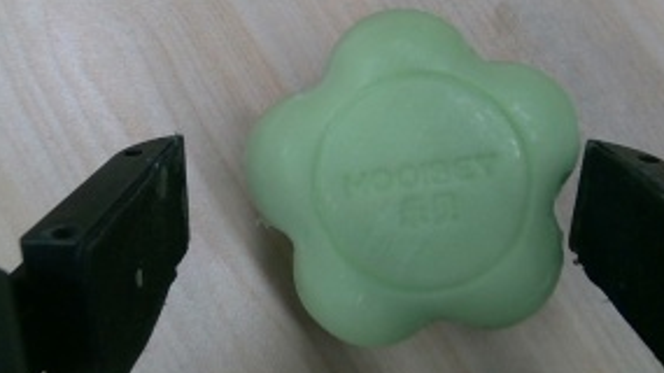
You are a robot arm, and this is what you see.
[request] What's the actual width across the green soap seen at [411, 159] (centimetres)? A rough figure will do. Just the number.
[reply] 6
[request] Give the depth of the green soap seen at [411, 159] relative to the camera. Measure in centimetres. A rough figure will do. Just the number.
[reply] 9
